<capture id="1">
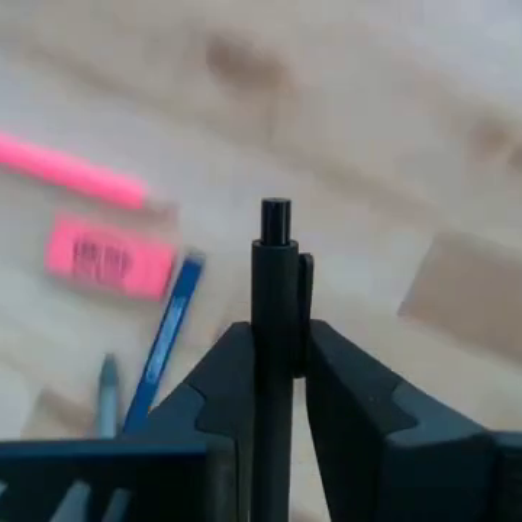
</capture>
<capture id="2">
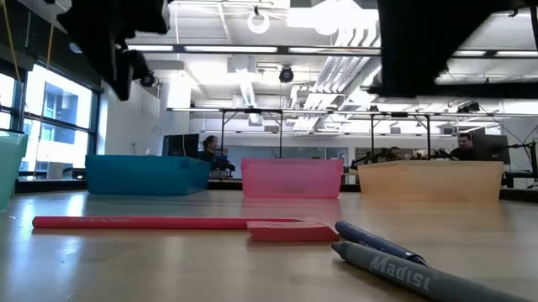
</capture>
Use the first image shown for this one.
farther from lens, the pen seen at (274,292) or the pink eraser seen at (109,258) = the pink eraser
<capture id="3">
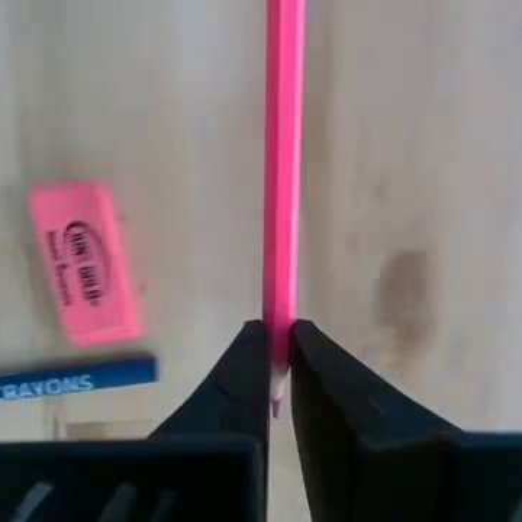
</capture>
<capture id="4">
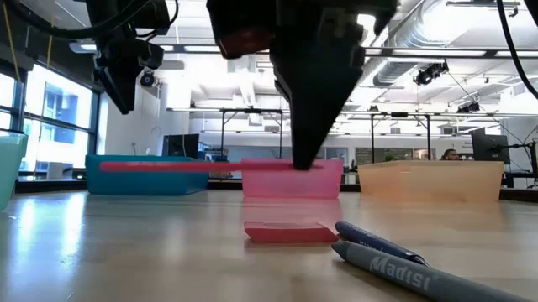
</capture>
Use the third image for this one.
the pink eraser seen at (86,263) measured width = 0.9 in
